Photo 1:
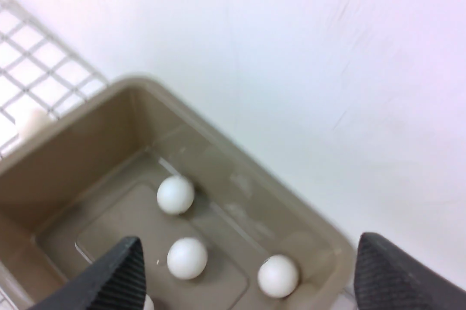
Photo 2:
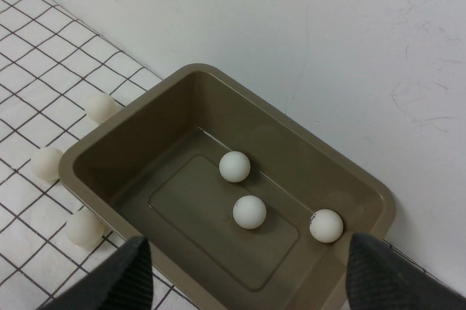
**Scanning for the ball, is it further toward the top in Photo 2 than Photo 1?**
Yes

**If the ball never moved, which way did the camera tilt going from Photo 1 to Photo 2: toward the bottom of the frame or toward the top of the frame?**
Toward the bottom of the frame

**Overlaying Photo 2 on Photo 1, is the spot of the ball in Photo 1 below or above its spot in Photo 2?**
Below

